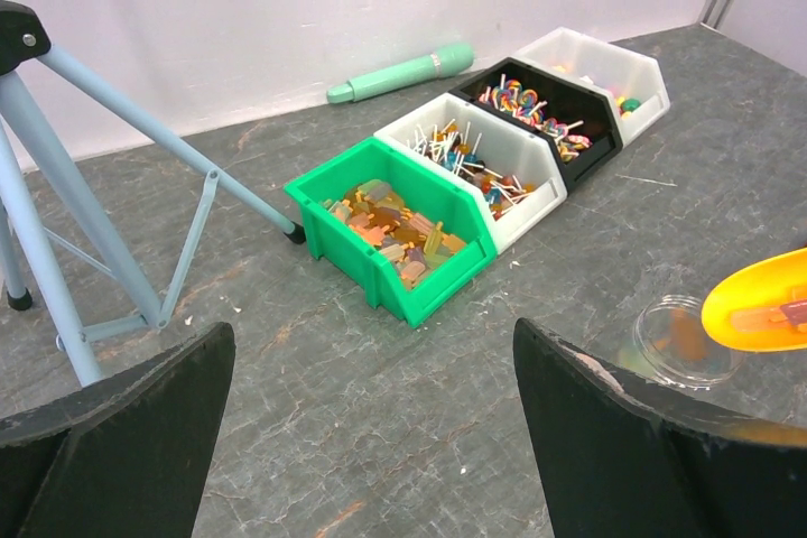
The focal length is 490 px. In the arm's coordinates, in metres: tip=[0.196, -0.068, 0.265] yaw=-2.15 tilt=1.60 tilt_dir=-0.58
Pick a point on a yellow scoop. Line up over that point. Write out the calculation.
Yellow scoop: at (773, 308)
Going straight down, the gripper lands at: (390, 533)
Error right in the picture ≈ 0.240 m
Error up in the picture ≈ 0.089 m
Picture right, in the arm's axes = (cos(yaw), sin(yaw)) = (cos(-2.15), sin(-2.15)) = (-0.547, -0.837)
Picture up, in the arm's axes = (-sin(yaw), cos(yaw)) = (0.837, -0.547)
Move = error right × picture right + error up × picture up = 0.240 × (-0.547, -0.837) + 0.089 × (0.837, -0.547) = (-0.057, -0.250) m
Goal = tip + move = (0.196, -0.068) + (-0.057, -0.250) = (0.139, -0.318) m
Length of the move = √((-0.057)² + (-0.250)²) = 0.256 m
Lined up before the move (within 0.02 m)? 0.256 ≥ 0.02, so no
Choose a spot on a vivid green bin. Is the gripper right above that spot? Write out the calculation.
Vivid green bin: at (371, 161)
Going straight down, the gripper lands at: (390, 533)
Error right in the picture ≈ -0.011 m
Error up in the picture ≈ 0.347 m
Picture right, in the arm's axes = (cos(yaw), sin(yaw)) = (cos(-2.15), sin(-2.15)) = (-0.547, -0.837)
Picture up, in the arm's axes = (-sin(yaw), cos(yaw)) = (0.837, -0.547)
Move = error right × picture right + error up × picture up = -0.011 × (-0.547, -0.837) + 0.347 × (0.837, -0.547) = (0.296, -0.181) m
Goal = tip + move = (0.196, -0.068) + (0.296, -0.181) = (0.492, -0.249) m
Length of the move = √(0.296² + (-0.181)²) = 0.347 m
Lined up (within 0.02 m)? 0.347 ≥ 0.02, so no
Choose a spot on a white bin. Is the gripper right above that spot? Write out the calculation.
White bin: at (513, 151)
Going straight down, the gripper lands at: (390, 533)
Error right in the picture ≈ 0.147 m
Error up in the picture ≈ 0.364 m
Picture right, in the arm's axes = (cos(yaw), sin(yaw)) = (cos(-2.15), sin(-2.15)) = (-0.547, -0.837)
Picture up, in the arm's axes = (-sin(yaw), cos(yaw)) = (0.837, -0.547)
Move = error right × picture right + error up × picture up = 0.147 × (-0.547, -0.837) + 0.364 × (0.837, -0.547) = (0.224, -0.322) m
Goal = tip + move = (0.196, -0.068) + (0.224, -0.322) = (0.420, -0.390) m
Length of the move = √(0.224² + (-0.322)²) = 0.392 m
Lined up (within 0.02 m)? 0.392 ≥ 0.02, so no
